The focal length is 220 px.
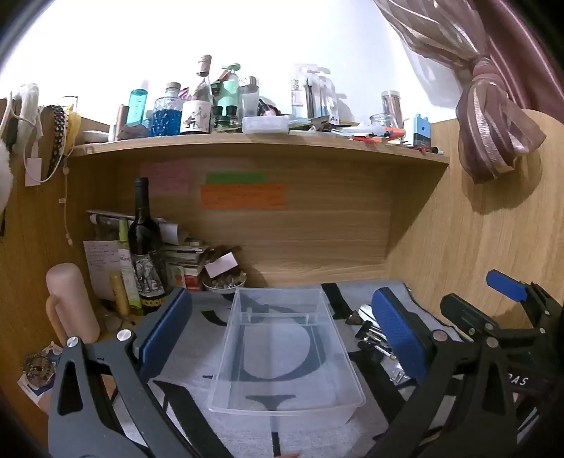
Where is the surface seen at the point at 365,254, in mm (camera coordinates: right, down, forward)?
(249, 78, 606)

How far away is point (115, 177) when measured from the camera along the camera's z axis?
0.460m

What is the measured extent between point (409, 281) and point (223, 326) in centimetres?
46.6

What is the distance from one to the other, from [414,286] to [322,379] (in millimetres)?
354

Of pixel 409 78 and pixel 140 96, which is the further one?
pixel 409 78

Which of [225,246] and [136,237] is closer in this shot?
[136,237]

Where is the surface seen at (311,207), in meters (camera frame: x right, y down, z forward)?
(0.077, -0.053, 0.557)

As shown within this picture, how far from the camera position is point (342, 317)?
0.428m

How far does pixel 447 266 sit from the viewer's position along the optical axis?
0.357 m

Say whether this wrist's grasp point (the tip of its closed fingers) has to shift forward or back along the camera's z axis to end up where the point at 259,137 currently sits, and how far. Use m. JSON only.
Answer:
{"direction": "forward", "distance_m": 0.163}

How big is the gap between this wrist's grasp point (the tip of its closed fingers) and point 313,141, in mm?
245

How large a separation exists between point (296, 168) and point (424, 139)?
12.84 inches

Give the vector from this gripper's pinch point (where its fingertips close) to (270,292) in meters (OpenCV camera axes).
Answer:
(-0.020, 0.087, 0.263)

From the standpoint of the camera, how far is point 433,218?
40.7 centimetres

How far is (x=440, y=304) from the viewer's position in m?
0.124

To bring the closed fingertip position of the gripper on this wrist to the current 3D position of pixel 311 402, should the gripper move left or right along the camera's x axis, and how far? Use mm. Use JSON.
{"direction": "right", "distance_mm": 41}

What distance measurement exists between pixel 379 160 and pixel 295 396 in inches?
19.37

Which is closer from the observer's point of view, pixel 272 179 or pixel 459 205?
pixel 459 205

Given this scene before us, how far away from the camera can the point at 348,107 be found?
0.525 metres

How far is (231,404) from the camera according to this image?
211mm

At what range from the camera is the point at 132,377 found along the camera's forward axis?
0.043 metres

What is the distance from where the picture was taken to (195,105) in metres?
0.297

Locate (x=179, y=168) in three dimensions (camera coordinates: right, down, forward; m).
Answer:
(-0.258, -0.151, 0.490)

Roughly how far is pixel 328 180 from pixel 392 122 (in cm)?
23.2

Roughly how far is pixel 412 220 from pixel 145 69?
2.888 ft
